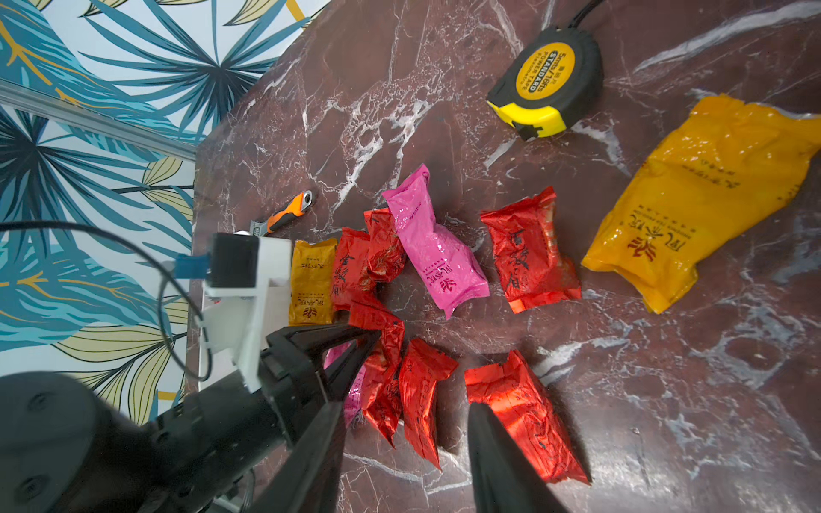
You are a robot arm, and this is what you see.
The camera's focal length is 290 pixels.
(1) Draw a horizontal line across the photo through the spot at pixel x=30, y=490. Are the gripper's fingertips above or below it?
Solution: Above
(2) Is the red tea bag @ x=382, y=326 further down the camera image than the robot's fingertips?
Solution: No
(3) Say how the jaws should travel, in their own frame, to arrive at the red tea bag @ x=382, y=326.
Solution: 0.9 inches to the left, 3.6 inches down, 6.0 inches forward
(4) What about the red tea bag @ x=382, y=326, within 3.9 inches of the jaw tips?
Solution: No
